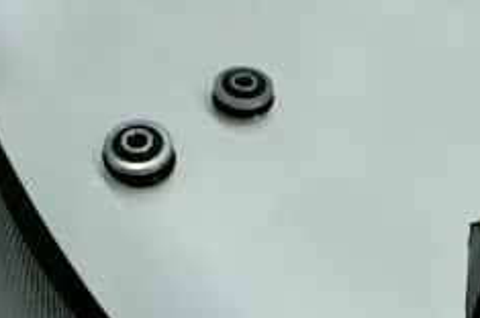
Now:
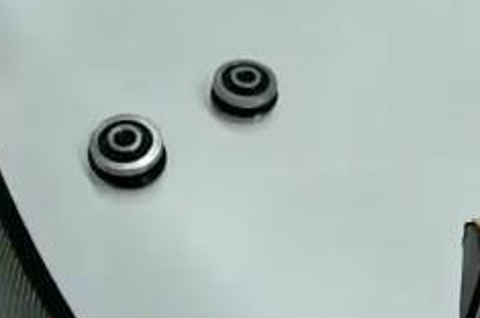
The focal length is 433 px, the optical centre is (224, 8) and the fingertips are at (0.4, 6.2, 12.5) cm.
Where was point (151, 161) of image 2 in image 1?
[161, 161]
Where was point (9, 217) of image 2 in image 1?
[25, 218]
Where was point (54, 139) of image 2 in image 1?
[68, 144]
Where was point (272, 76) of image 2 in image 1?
[268, 80]
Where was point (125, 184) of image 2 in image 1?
[138, 183]
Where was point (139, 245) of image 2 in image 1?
[154, 242]
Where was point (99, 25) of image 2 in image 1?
[101, 38]
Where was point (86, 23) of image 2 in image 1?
[89, 36]
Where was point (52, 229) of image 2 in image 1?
[72, 227]
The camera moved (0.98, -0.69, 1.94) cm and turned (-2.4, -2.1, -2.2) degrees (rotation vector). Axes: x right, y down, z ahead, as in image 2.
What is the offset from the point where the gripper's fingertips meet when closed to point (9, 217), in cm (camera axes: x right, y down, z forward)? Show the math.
Match in image 1: (25, 218)
Lens distortion: too large to triangulate
Depth by eye: about 20.2 cm
Right of the camera: about -12.2 cm
Down from the camera: about 11.8 cm
From the fingertips = (right, down, depth) - fingertips = (-12.2, 11.8, 20.2) - (0.4, 6.2, 12.5) = (-12.6, 5.6, 7.7) cm
Would closing now pinch that exact spot? no
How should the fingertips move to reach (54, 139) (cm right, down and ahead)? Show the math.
Match in image 1: (68, 144)
Lens distortion: large, but it has little effect on this depth
Corrected for the turn = (68, 144) rotated by (2.4, 2.1, 2.2) degrees = (83, 117)
Shift in x = 83 - 54 = 29 px
Pixels from centre = 83 - 224 = -141 px
Depth = (focal length * move right - pixels from centre * move ahead) / shift = (433 * 0.98 - (-141) * 1.94) / 29 = (424.34 - (-273.54)) / 29 = 697.88 / 29 = 24.1 cm
Right of the camera: about -10.4 cm
Down from the camera: about 8.0 cm
From the fingertips = (right, down, depth) - fingertips = (-10.4, 8.0, 24.1) - (0.4, 6.2, 12.5) = (-10.8, 1.8, 11.6) cm
Would closing now pinch that exact spot? no
